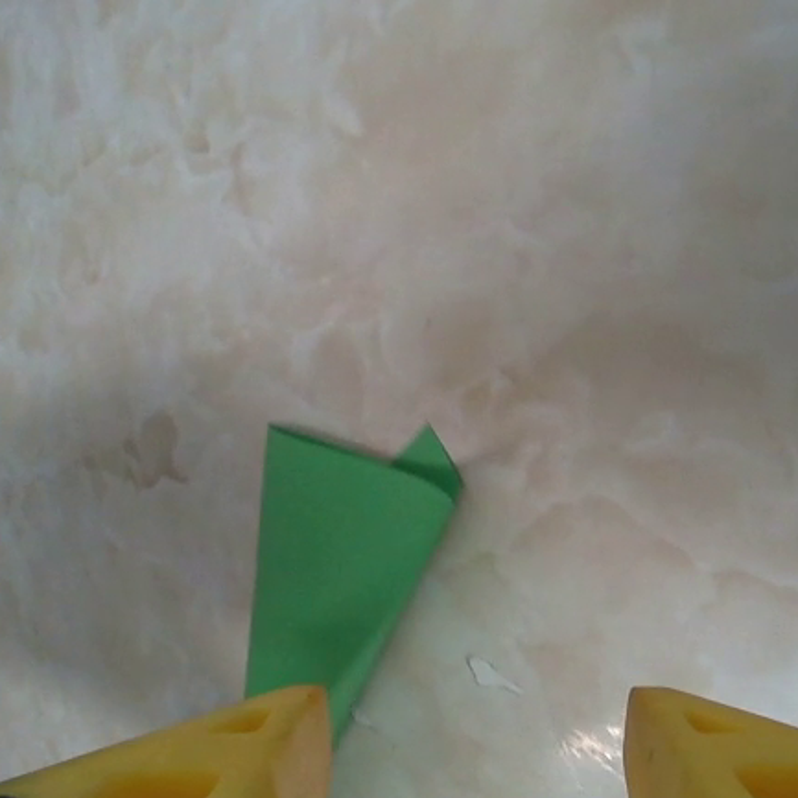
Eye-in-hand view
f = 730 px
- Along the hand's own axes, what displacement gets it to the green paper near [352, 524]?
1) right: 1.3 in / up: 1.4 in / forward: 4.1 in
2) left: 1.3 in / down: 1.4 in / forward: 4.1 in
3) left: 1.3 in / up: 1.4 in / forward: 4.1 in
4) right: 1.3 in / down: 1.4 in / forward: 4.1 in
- 2
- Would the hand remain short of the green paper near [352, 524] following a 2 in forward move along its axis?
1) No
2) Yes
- 2
